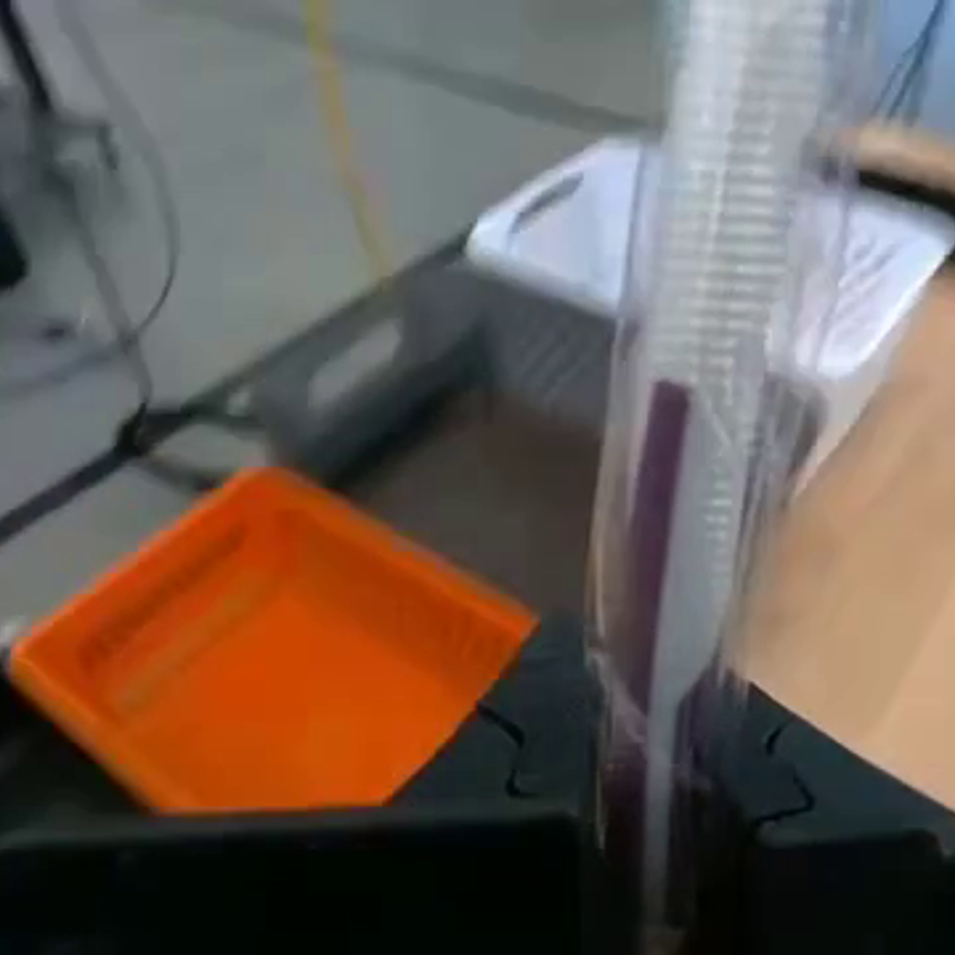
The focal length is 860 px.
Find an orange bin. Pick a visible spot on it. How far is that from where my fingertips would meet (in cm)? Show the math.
Where the fingertips would meet: at (606, 636), depth ≈ 11.0 cm
Orange bin: at (274, 659), depth ≈ 34.0 cm
Ahead = object depth − fingertip depth = 34.0 − 11.0 = 23.0 cm
Right of the fingertips ≈ -11.0 cm
Down from the fingertips ≈ 5.0 cm
Distance = √(ahead² + right² + down²) = √(23.0² + (-11.0)² + 5.0²) = 26.0 cm
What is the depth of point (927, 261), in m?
0.391
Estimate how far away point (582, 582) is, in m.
0.366
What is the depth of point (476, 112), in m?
2.849
